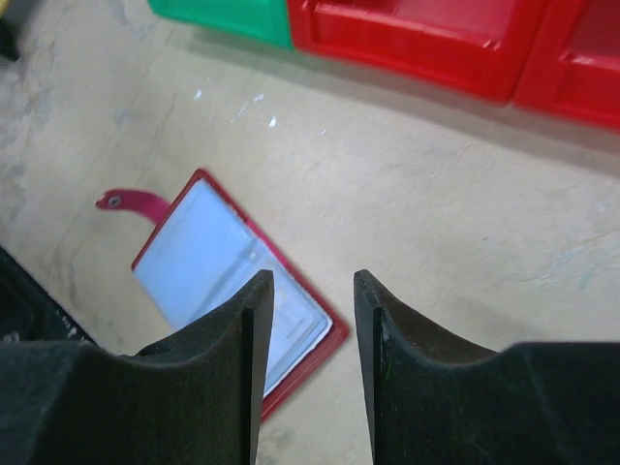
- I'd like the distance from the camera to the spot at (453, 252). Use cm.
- 20.6 centimetres.
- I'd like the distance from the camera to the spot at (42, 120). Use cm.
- 36.1 centimetres.
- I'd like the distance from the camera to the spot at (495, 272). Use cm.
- 19.7 centimetres.
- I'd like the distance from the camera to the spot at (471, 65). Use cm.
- 16.8 centimetres.
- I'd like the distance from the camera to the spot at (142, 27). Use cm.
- 30.8 centimetres.
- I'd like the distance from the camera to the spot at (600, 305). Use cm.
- 17.8 centimetres.
